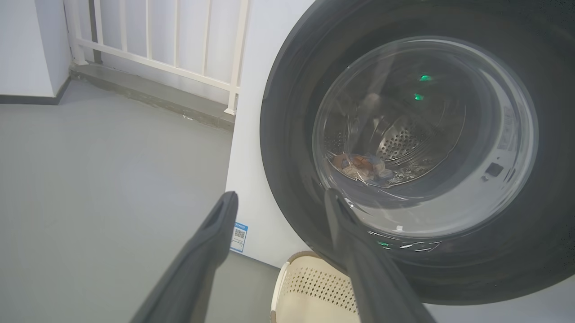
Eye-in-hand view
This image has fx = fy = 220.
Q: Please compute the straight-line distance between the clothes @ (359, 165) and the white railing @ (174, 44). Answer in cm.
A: 119.9 centimetres.
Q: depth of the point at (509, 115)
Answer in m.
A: 0.339 metres.
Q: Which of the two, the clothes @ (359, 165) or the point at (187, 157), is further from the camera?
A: The point at (187, 157).
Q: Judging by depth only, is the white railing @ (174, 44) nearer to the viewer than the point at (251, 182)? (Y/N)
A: N.
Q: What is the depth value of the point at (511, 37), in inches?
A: 10.2 inches.
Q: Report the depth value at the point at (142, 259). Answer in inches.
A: 21.3 inches.
